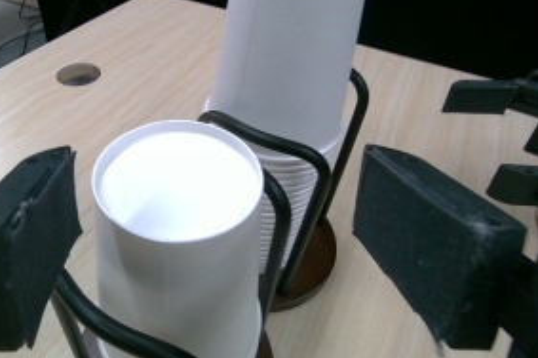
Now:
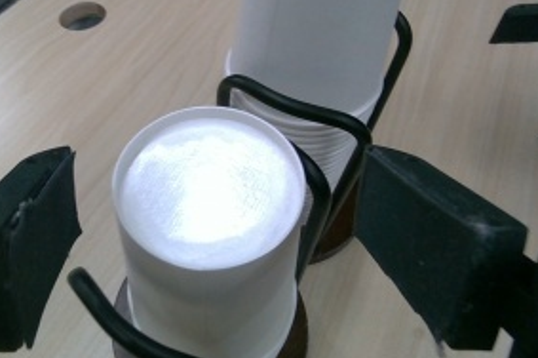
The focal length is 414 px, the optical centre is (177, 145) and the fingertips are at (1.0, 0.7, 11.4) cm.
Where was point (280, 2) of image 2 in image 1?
[250, 47]
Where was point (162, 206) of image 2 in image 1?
[137, 193]
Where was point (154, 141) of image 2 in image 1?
[133, 145]
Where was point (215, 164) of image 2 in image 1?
[187, 164]
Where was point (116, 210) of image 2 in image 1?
[93, 196]
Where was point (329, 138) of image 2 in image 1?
[296, 174]
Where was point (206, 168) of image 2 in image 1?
[179, 167]
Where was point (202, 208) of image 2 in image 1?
[172, 198]
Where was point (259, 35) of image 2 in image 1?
[233, 76]
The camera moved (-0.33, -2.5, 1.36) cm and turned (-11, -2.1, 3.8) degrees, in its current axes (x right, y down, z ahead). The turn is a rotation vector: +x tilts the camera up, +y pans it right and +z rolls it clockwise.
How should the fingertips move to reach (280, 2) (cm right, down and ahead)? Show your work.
In image 1: (250, 47)
Lens distortion: small
Without the rotation = (250, 47) rotated by (11, 2.1, -3.8) degrees = (261, -49)
Parallax in y = -49 - 2 = -51 px
Pixels from centre = -49 - 145 = -194 px
Depth = (focal length * move down - pixels from centre * move ahead) / parallax = (414 * (-2.5) - (-194) * 1.36) / (-51) = (-1035 - (-263.84)) / (-51) = -771.16 / (-51) = 15.1 cm
Right of the camera = (x - centre x) * depth / focal length = (280 - 177) * 15.1 / 414 = 3.8 cm
Down from the camera = (y - centre y) * depth / focal length = (2 - 145) * 15.1 / 414 = -5.2 cm
From the fingertips = (right, down, depth) - fingertips = (3.8, -5.2, 15.1) - (1.0, 0.7, 11.4) = (2.8, -5.9, 3.7) cm
Would closing now pinch that exact spot? no
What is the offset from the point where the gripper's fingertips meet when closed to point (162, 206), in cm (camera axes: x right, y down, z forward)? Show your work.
In image 1: (137, 193)
Lens distortion: small
Without the rotation = (137, 193) rotated by (11, 2.1, -3.8) degrees = (153, 115)
Parallax in y = 115 - 206 = -91 px
Pixels from centre = 115 - 145 = -30 px
Depth = (focal length * move down - pixels from centre * move ahead) / parallax = (414 * (-2.5) - (-30) * 1.36) / (-91) = (-1035 - (-40.8)) / (-91) = -994.2 / (-91) = 10.9 cm
Right of the camera = (x - centre x) * depth / focal length = (162 - 177) * 10.9 / 414 = -0.4 cm
Down from the camera = (y - centre y) * depth / focal length = (206 - 145) * 10.9 / 414 = 1.6 cm
From the fingertips = (right, down, depth) - fingertips = (-0.4, 1.6, 10.9) - (1.0, 0.7, 11.4) = (-1.4, 0.9, -0.5) cm
Would closing now pinch that exact spot? yes
